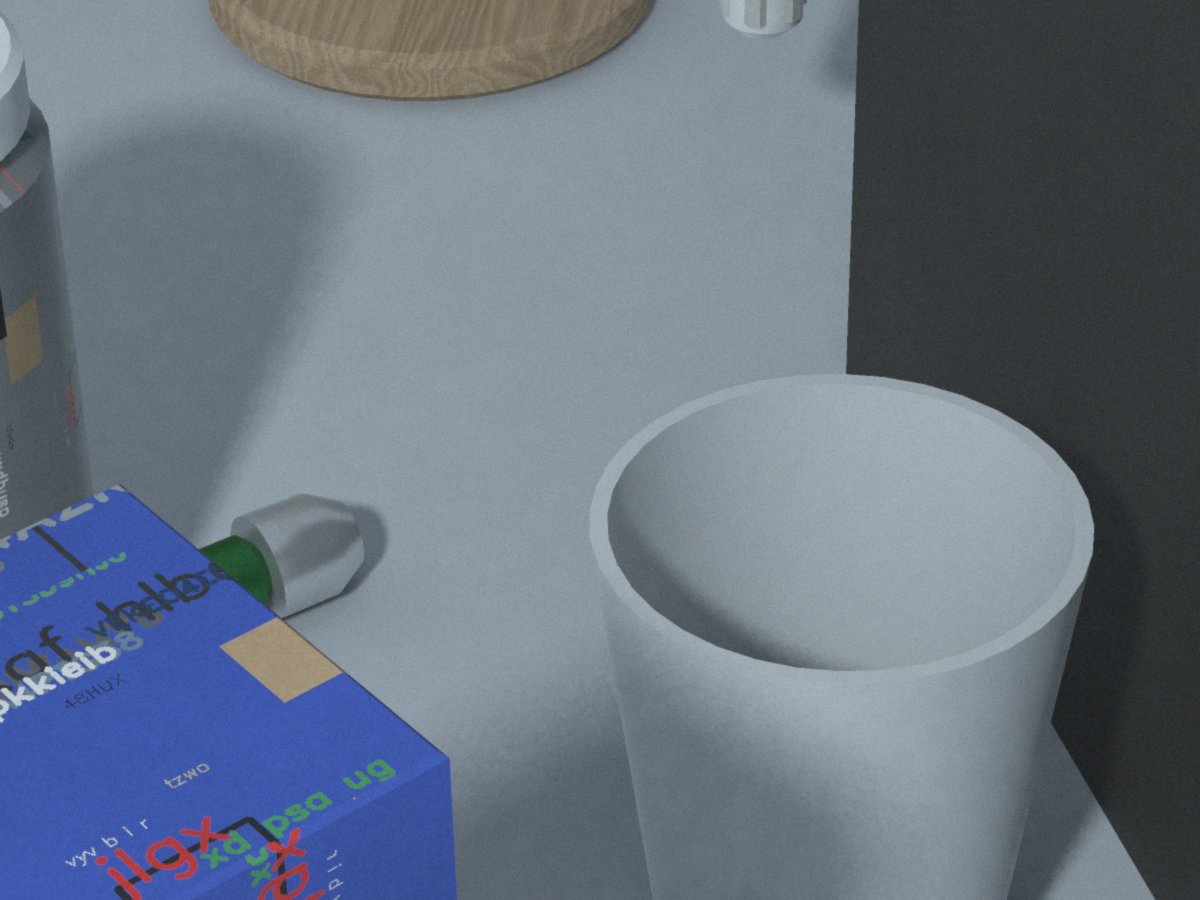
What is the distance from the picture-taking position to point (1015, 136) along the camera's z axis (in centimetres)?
66.2

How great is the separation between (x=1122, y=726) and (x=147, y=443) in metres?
0.24

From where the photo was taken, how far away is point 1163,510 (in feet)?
2.04

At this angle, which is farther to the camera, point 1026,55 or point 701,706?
point 1026,55

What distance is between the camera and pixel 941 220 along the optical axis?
713 mm

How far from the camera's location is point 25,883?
1.122 ft

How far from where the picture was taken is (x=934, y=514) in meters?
0.62

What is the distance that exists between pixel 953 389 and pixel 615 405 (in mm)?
95

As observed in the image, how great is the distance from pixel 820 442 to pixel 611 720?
10.4 centimetres

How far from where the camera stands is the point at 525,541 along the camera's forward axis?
0.75 meters

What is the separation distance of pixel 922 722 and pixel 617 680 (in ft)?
0.19

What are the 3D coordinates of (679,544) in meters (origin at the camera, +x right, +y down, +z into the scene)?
(0.014, 0.017, 0.620)

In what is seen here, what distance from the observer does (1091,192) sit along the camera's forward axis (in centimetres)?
62.9

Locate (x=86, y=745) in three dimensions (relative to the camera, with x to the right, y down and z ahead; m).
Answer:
(-0.052, 0.030, 0.358)

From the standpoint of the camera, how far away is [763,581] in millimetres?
635

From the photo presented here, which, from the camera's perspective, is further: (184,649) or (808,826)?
(808,826)

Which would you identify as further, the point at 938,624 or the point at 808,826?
the point at 938,624

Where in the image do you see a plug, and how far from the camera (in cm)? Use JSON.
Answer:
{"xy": [292, 551], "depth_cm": 71.7}
